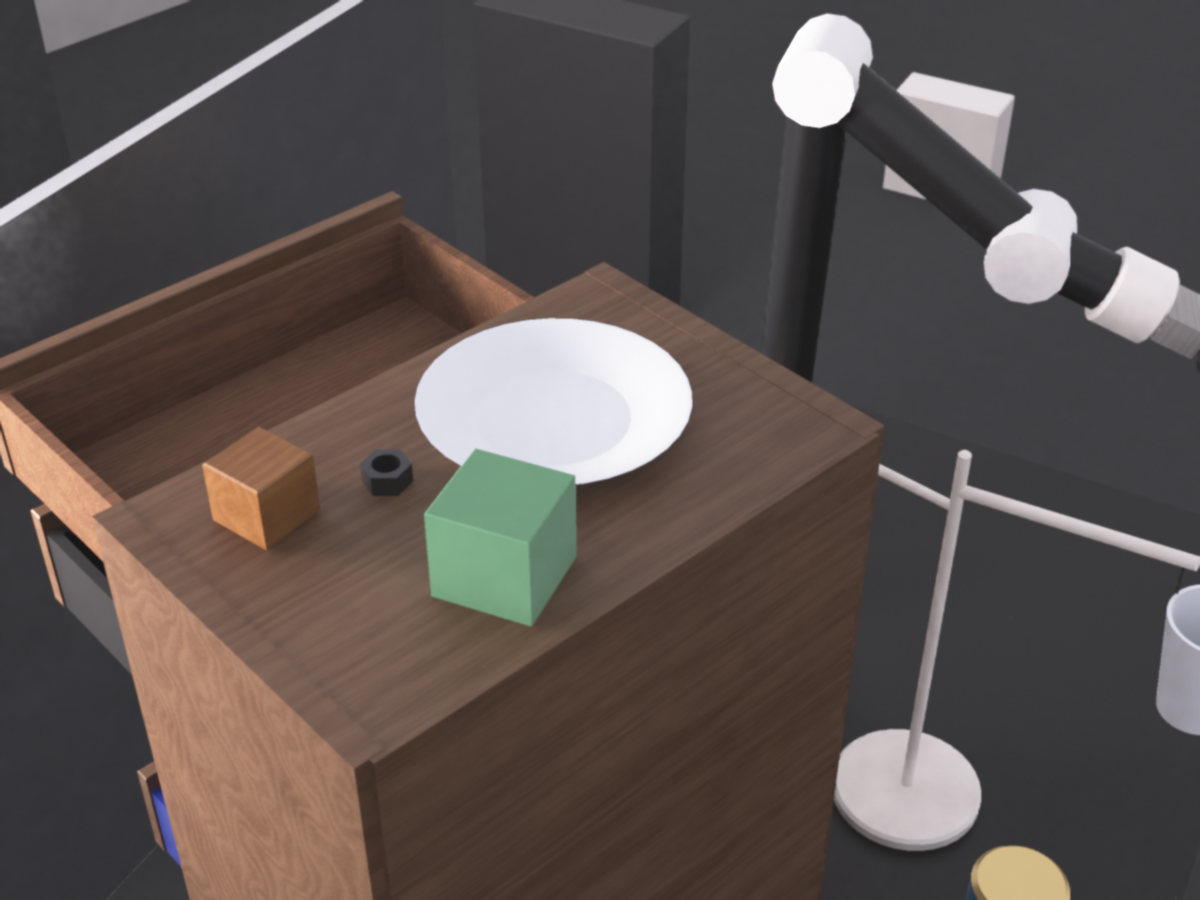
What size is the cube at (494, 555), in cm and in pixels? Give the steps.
True size ≈ 8.2 cm
Edge pixels: (478, 610), (522, 461)
Size in the image = sqrt((522 - 478)^2 + (610 - 461)^2) = 155 px
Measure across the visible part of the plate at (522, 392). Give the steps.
True size ≈ 16.4 cm
Edge pixels: (422, 377), (688, 418)
Size in the image = sqrt((688 - 422)^2 + (418 - 377)^2) = 269 px
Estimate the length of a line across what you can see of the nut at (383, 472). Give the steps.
True size ≈ 2.9 cm
Edge pixels: (361, 472), (412, 472)
Size in the image = 412 - 361 = 51 px
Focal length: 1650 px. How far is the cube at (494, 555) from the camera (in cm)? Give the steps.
Depth = focal length * true size / size in the image = 1650 * 8.2 / 155 = 87.3 cm
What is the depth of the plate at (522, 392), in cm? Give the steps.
Depth = focal length * true size / size in the image = 1650 * 16.4 / 269 = 100.6 cm
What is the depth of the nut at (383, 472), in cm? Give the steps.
Depth = focal length * true size / size in the image = 1650 * 2.9 / 51 = 93.8 cm
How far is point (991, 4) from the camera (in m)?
4.564
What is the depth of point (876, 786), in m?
1.452
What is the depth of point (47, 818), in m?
1.708
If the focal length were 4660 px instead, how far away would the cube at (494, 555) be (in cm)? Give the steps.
Depth = focal length * true size / size in the image = 4660 * 8.2 / 155 = 246.5 cm
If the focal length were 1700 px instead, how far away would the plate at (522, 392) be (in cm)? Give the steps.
Depth = focal length * true size / size in the image = 1700 * 16.4 / 269 = 103.6 cm
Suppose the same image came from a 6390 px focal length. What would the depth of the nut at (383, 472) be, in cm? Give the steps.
Depth = focal length * true size / size in the image = 6390 * 2.9 / 51 = 363.4 cm
